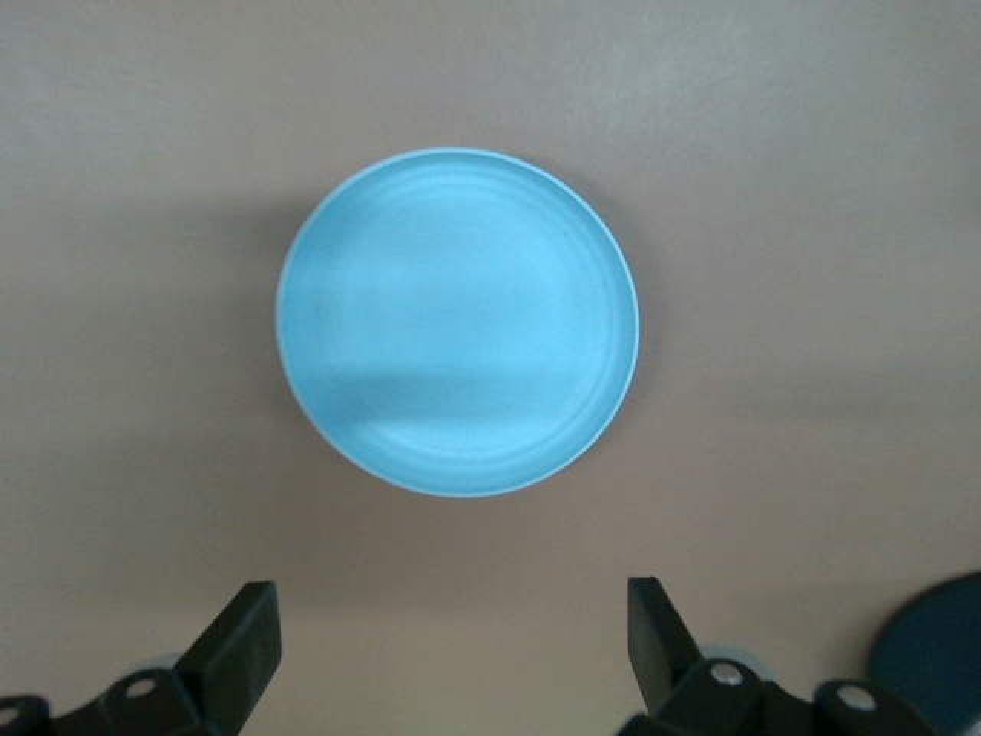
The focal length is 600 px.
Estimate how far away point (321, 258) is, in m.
0.330
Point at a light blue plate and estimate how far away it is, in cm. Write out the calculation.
Position in the image: (457, 302)
Opposite edges: (278, 322), (638, 322)
Apparent span = 638 - 278 = 360 px
Actual span ≈ 20.4 cm
Distance = focal length * actual span / apparent span = 600 * 20.4 / 360 = 34.0 cm
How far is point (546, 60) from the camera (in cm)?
29.2
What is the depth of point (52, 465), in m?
0.391
